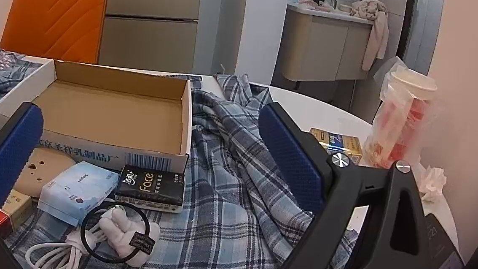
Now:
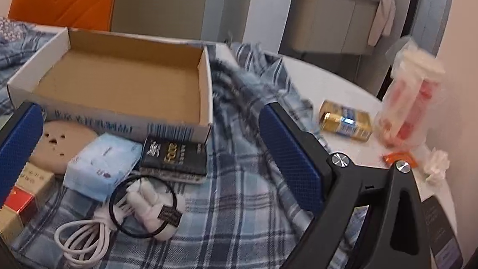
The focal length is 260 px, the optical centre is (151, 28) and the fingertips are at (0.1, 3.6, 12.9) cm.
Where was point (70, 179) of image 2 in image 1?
[45, 203]
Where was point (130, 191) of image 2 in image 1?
[103, 217]
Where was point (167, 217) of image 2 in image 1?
[138, 244]
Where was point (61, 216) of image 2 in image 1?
[35, 238]
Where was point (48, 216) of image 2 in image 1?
[23, 236]
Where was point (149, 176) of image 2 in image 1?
[123, 204]
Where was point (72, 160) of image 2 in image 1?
[46, 185]
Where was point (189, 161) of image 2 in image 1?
[165, 191]
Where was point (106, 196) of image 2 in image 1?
[78, 221]
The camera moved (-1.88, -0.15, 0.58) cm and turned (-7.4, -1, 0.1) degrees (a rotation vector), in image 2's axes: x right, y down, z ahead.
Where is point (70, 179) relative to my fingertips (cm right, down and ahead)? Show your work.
Match in image 1: (45, 203)
Lens distortion: too large to triangulate
Depth by eye ≈ 17.9 cm
Right of the camera ≈ -6.6 cm
Down from the camera ≈ 12.4 cm
From the fingertips = (right, down, depth) - fingertips = (-6.6, 12.4, 17.9) - (0.1, 3.6, 12.9) = (-6.7, 8.8, 5.0) cm
Between the fingers? no
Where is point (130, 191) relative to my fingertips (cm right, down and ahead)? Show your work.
Match in image 1: (103, 217)
Lens distortion: too large to triangulate
Depth by eye ≈ 17.7 cm
Right of the camera ≈ -1.7 cm
Down from the camera ≈ 13.0 cm
From the fingertips = (right, down, depth) - fingertips = (-1.7, 13.0, 17.7) - (0.1, 3.6, 12.9) = (-1.8, 9.4, 4.8) cm
Between the fingers? no
